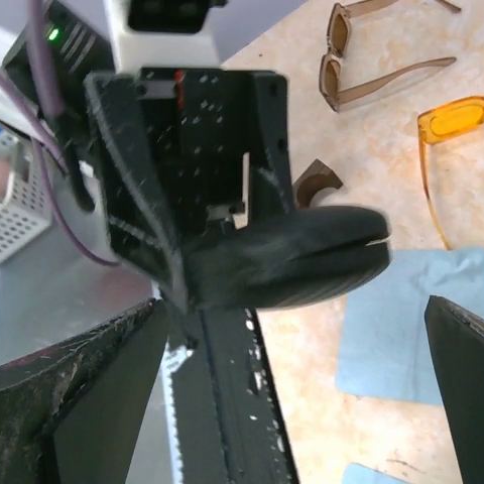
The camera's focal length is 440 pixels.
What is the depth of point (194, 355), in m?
0.485
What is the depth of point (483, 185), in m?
0.410
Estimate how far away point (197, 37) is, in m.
0.244
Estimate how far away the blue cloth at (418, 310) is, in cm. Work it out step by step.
Real size ≈ 13.6 cm
Endpoints: (407, 400), (426, 250)
Size in the image = √((426 - 407)² + (400 - 250)²) = 151 px
Distance = focal length · real size / size in the image = 440 · 13.6 / 151 = 39.6 cm
